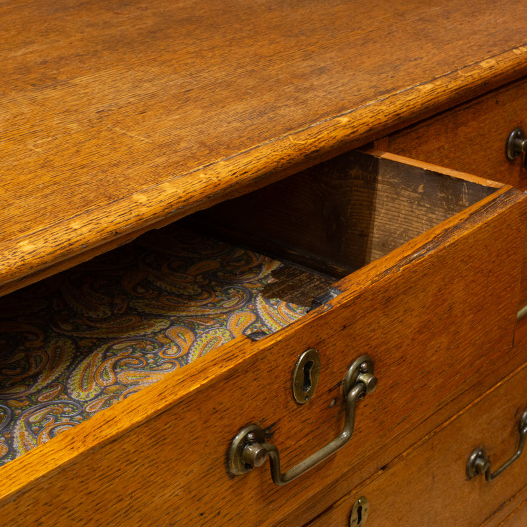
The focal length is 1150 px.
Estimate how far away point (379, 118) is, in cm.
83.6
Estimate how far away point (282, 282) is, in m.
0.953
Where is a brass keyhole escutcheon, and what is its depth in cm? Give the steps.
Location: (305, 376)
Edges: (300, 403), (311, 349)
Size in the image = √((311 - 300)² + (403 - 349)²) = 55 px
Real size ≈ 3.4 cm
Depth = focal length × real size / size in the image = 1150 × 3.4 / 55 = 71.1 cm
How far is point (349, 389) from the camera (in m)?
0.736
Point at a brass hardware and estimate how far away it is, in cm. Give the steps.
Location: (256, 434)
Edges: (235, 475), (376, 383)
Size in the image = √((376 - 235)² + (475 - 383)²) = 168 px
Real size ≈ 10.4 cm
Depth = focal length × real size / size in the image = 1150 × 10.4 / 168 = 71.2 cm
